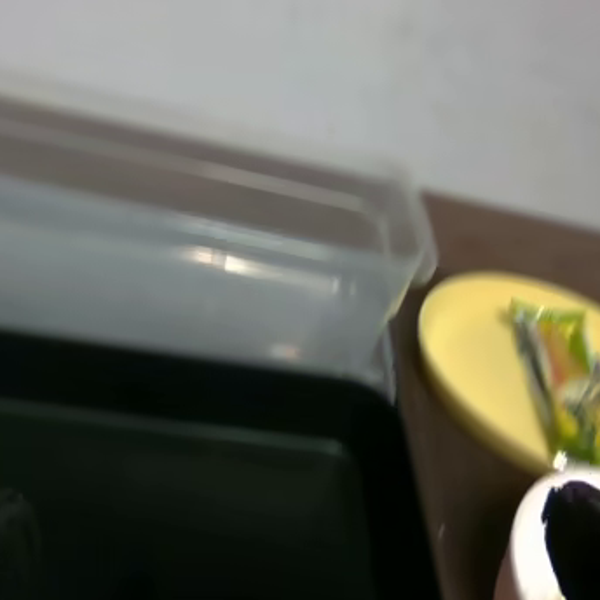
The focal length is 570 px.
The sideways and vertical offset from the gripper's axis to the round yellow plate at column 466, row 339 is 0.12 meters right and 0.11 meters down.
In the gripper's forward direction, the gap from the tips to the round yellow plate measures 0.26 meters.
